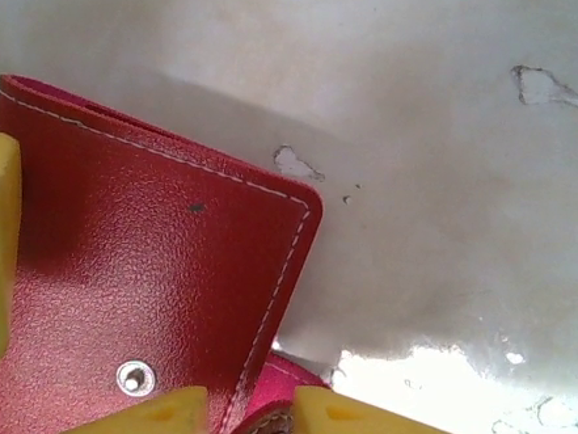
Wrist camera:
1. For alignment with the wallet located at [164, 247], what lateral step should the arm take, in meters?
Left by 0.017 metres.
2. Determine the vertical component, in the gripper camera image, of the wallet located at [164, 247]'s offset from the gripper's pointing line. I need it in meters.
Up by 0.021 metres.
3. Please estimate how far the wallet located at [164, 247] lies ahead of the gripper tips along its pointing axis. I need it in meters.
Approx. 0.023 metres.
